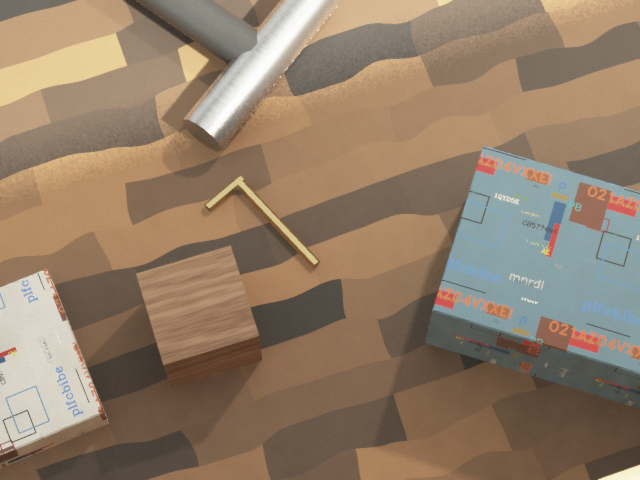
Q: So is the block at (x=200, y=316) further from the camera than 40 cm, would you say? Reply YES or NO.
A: YES
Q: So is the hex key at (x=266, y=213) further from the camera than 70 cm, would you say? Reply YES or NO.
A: YES
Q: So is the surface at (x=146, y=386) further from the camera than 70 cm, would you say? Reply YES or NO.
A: YES
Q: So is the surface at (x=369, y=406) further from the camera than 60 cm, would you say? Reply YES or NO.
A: YES
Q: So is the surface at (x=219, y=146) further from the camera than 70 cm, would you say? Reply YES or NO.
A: YES
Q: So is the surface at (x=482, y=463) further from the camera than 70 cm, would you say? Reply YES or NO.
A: YES
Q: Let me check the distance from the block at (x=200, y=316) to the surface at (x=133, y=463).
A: 9.0 cm
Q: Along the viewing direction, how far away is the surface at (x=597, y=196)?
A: 88.4 cm
